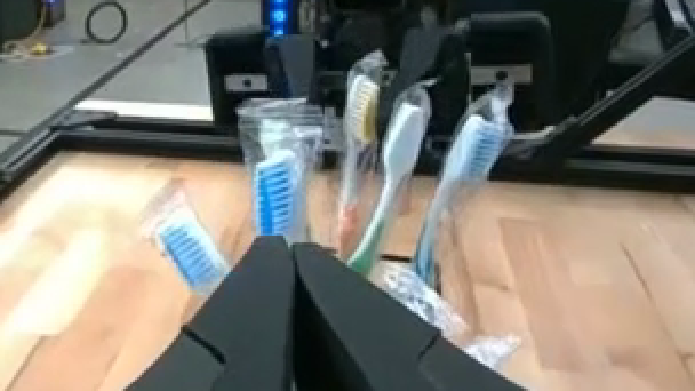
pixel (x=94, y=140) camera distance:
74.6 cm.
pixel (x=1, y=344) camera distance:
45.9 cm.
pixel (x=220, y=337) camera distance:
7.4 cm.
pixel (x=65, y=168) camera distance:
70.5 cm.
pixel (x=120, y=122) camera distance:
78.4 cm.
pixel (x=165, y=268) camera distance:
55.9 cm.
